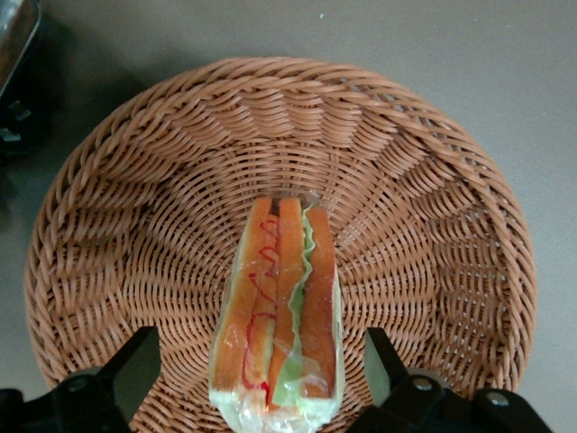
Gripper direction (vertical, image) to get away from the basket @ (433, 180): down.
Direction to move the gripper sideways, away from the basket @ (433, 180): left.
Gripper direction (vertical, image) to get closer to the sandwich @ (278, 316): up.
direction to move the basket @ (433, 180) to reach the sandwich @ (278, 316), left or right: left
